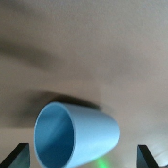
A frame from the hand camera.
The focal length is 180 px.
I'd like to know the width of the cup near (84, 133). ~4.3 in.
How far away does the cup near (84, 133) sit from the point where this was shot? ~7.8 in.
